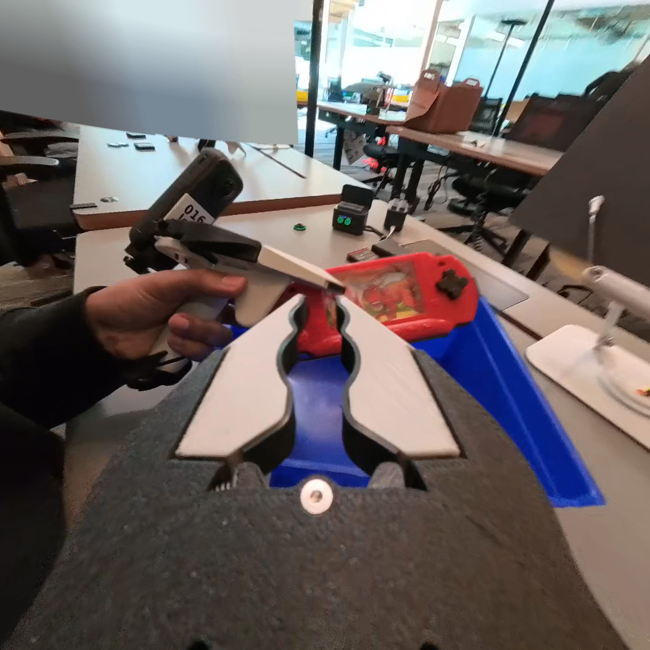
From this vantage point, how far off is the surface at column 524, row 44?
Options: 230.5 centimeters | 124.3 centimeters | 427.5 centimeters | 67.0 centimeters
427.5 centimeters
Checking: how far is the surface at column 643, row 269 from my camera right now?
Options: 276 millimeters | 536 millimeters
276 millimeters
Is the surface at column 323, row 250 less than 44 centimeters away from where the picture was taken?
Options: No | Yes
No
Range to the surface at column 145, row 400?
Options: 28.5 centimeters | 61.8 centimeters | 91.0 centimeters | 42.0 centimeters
28.5 centimeters
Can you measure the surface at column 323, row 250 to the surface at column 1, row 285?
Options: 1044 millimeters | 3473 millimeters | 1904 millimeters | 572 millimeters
1904 millimeters
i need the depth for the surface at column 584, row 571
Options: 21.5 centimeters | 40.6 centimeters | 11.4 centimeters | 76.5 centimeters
21.5 centimeters
